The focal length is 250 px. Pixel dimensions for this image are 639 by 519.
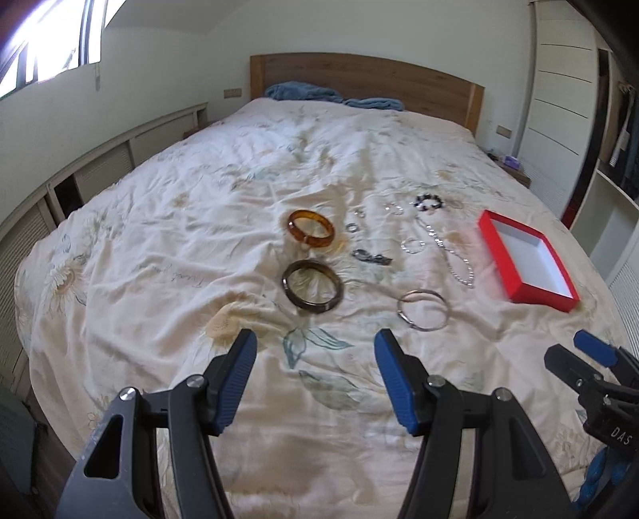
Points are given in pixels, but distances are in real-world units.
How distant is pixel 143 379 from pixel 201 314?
0.326 feet

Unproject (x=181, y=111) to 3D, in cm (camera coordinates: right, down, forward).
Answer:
(-105.8, -122.9, 141.8)

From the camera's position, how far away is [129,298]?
253 mm

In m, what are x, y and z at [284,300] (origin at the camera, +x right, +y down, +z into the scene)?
(-0.037, 0.036, 0.275)

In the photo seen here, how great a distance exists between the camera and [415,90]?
1.389m

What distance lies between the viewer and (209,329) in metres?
0.209

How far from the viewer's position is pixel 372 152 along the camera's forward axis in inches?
27.54

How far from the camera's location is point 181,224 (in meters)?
0.379

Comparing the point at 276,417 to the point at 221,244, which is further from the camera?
the point at 221,244

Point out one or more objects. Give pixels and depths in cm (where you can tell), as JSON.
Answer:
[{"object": "bed", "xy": [200, 224], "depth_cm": 37.6}, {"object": "thin silver bangle", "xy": [423, 310]}, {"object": "black-and-white beaded bracelet", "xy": [428, 202]}, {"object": "amber bangle", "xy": [312, 230]}, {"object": "dark brown bangle", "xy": [312, 290]}, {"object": "silver chain necklace", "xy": [451, 256]}]

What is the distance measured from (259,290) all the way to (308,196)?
227 millimetres

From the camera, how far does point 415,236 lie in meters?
0.403

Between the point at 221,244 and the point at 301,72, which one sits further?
the point at 301,72

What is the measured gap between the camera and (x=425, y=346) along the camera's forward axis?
234mm

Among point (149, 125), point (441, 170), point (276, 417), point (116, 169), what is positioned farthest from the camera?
point (149, 125)

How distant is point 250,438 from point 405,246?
34.5 centimetres

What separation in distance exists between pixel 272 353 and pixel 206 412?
0.512ft

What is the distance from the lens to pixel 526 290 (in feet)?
0.893
